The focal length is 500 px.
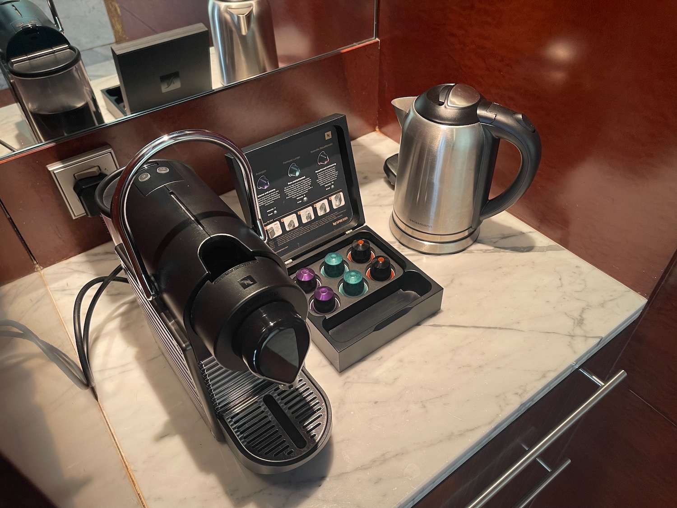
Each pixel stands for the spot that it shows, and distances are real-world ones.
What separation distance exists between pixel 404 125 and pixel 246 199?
0.29 meters

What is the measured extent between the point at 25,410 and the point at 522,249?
0.72 m

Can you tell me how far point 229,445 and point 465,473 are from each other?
0.30m

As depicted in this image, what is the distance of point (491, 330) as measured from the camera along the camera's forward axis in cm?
71

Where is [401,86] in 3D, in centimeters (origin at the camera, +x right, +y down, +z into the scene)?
(12, -33, 97)

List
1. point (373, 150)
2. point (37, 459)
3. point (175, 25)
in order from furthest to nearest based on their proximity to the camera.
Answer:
point (373, 150), point (175, 25), point (37, 459)

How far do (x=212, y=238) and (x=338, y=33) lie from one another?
0.64 m

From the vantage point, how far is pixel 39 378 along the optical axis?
1.26ft

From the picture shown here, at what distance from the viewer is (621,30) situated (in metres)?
0.61

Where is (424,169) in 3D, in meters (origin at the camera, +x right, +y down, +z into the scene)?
(0.12, -0.12, 0.72)

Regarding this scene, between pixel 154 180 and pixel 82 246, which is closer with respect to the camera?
pixel 154 180

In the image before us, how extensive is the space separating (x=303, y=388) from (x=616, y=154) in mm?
518

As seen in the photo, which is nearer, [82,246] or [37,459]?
[37,459]

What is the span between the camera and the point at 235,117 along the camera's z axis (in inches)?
33.6

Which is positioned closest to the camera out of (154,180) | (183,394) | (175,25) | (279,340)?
(279,340)

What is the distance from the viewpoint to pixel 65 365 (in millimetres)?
516

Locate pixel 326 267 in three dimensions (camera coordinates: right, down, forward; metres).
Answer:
(-0.02, 0.02, 0.73)

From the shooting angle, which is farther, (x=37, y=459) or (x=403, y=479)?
(x=403, y=479)

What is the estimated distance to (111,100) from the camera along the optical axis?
76 cm

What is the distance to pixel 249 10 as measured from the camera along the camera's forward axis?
0.83 metres

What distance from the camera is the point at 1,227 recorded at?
71 cm

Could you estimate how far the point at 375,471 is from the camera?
0.56 m

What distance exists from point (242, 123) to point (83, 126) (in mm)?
253
